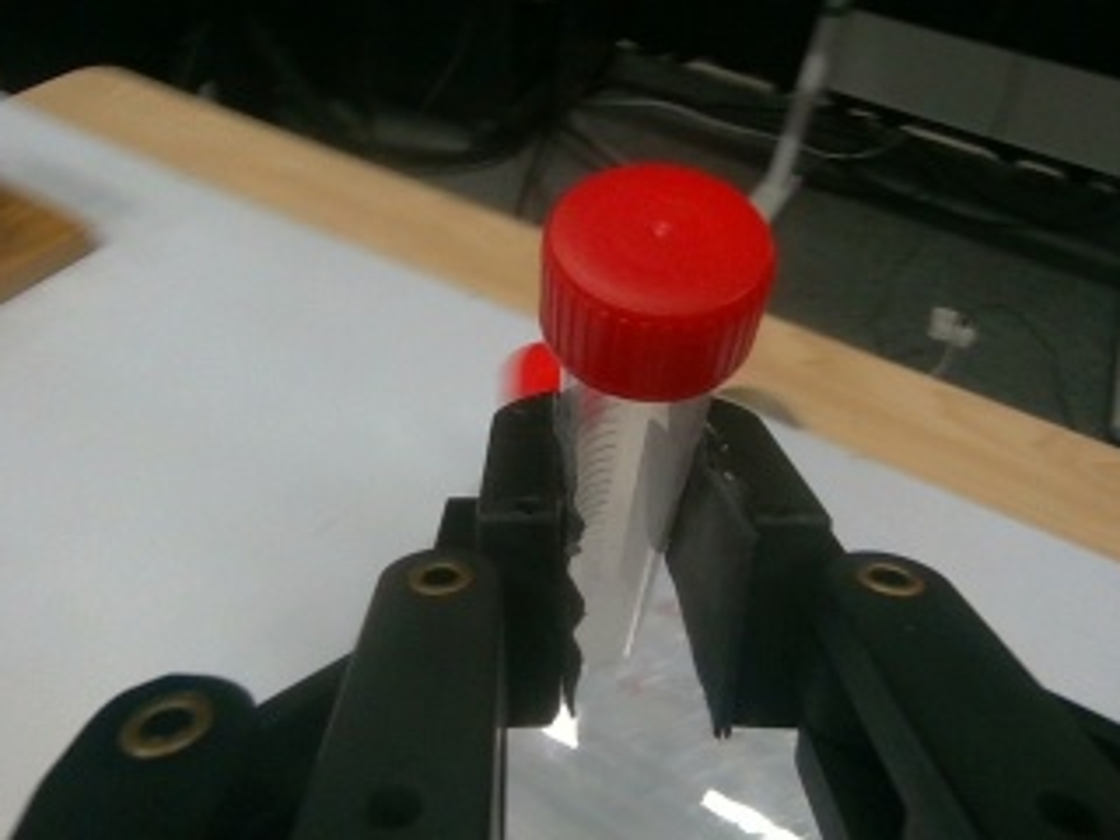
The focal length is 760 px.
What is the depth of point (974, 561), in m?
0.306
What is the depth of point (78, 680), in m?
0.247
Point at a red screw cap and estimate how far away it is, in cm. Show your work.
Position in the image: (656, 246)
Edge pixels: (651, 401), (662, 166)
Size in pixels = sqrt((662 - 651)^2 + (401 - 166)^2) = 235 px
Actual size: about 1.9 cm
Depth = focal length * actual size / size in pixels = 760 * 1.9 / 235 = 6.1 cm
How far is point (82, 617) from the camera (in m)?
0.262
